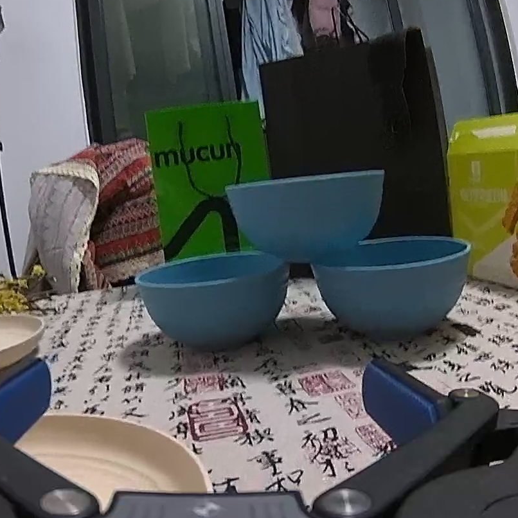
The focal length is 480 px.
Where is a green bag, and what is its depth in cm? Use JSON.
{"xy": [205, 149], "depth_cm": 69.8}
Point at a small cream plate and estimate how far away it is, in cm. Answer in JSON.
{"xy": [108, 456], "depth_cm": 23.4}
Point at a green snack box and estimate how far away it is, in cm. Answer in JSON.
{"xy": [512, 166], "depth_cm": 44.6}
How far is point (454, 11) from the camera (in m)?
2.289
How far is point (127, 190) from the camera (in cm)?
127.4
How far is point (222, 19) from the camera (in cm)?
214.7
